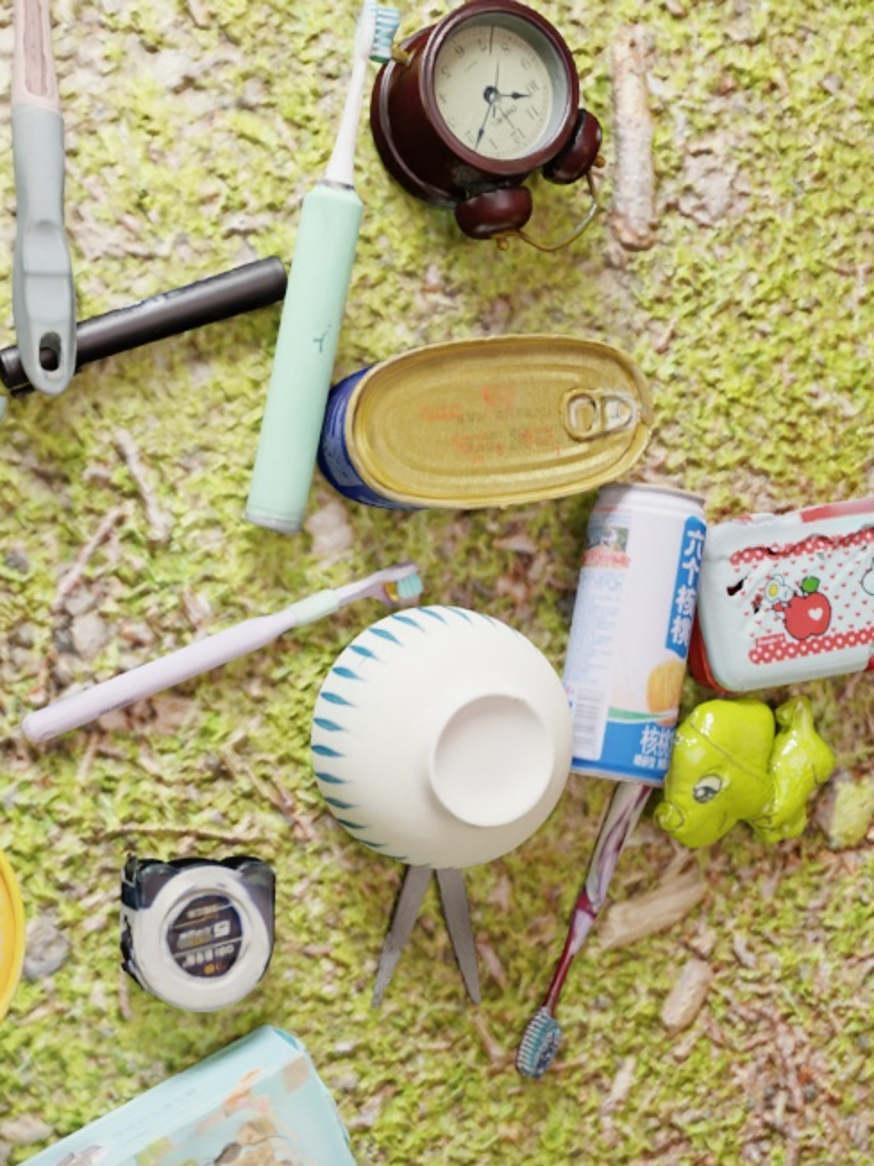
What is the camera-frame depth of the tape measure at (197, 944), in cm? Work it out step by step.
Edge pixels: (201, 858), (201, 1013)
Real size across the view: about 6.7 cm
Size in pixels = 1013 - 858 = 155 px
Focal length: about 1640 px
Distance from the camera = focal length * real size / size in pixels = 1640 * 6.7 / 155 = 70.9 cm
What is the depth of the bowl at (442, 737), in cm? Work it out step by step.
Edge pixels: (442, 605), (442, 870)
Real size across the view: about 11.4 cm
Size in pixels = 870 - 605 = 265 px
Distance from the camera = focal length * real size / size in pixels = 1640 * 11.4 / 265 = 70.6 cm
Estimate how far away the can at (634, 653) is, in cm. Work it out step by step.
Edge pixels: (653, 486), (607, 778)
Real size across the view: about 13.6 cm
Size in pixels = sqrt((653 - 607)^2 + (778 - 486)^2) = 296 px
Distance from the camera = focal length * real size / size in pixels = 1640 * 13.6 / 296 = 75.4 cm
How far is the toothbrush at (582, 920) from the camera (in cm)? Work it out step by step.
Edge pixels: (638, 783), (527, 1078)
Real size across the view: about 14.9 cm
Size in pixels = sqrt((638 - 527)^2 + (1078 - 783)^2) = 315 px
Distance from the camera = focal length * real size / size in pixels = 1640 * 14.9 / 315 = 77.6 cm
